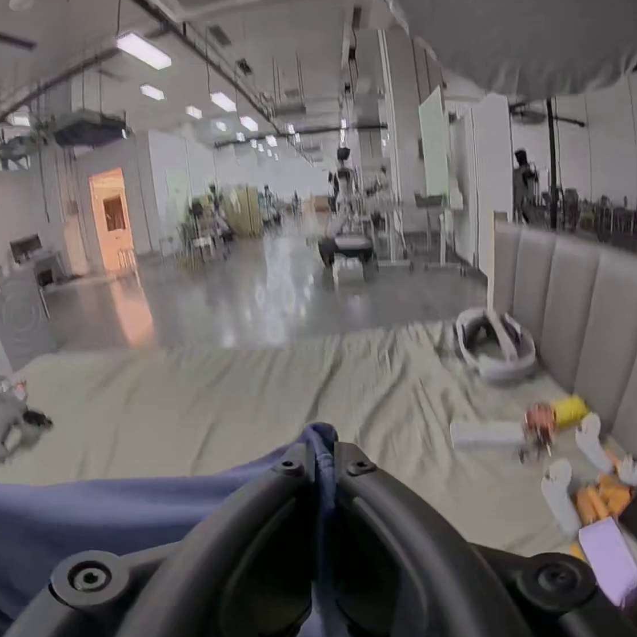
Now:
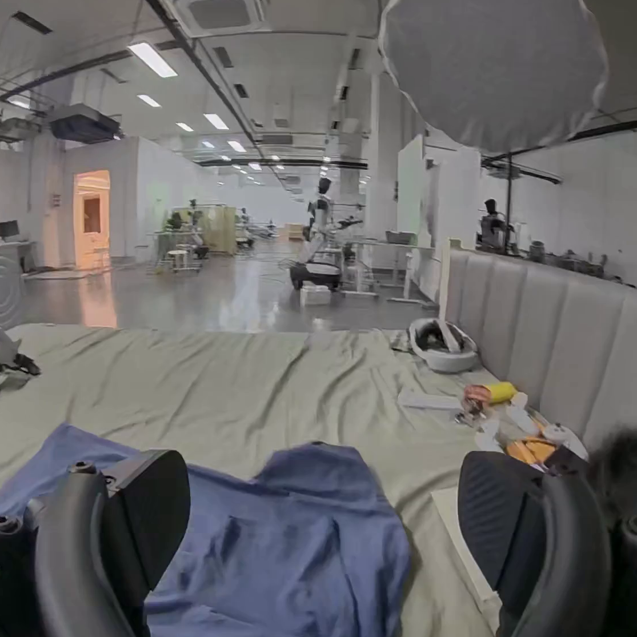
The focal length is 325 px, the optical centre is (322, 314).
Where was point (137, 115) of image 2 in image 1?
[143, 108]
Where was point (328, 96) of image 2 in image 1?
[335, 59]
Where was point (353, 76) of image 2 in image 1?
[358, 36]
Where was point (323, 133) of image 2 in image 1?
[336, 97]
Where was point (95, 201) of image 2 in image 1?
[114, 200]
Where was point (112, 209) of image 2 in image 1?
[131, 207]
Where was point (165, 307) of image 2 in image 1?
[199, 298]
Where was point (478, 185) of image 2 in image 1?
[507, 136]
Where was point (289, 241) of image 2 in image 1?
[316, 214]
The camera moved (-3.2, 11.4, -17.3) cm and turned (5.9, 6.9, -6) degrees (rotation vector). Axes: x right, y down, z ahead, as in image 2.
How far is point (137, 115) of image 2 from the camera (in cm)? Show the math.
Same point in image 1: (143, 108)
Lens distortion: too large to triangulate
Depth ≈ 604.2 cm
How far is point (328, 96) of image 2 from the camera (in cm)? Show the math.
Same point in image 1: (335, 59)
Lens distortion: too large to triangulate
Depth ≈ 709.7 cm
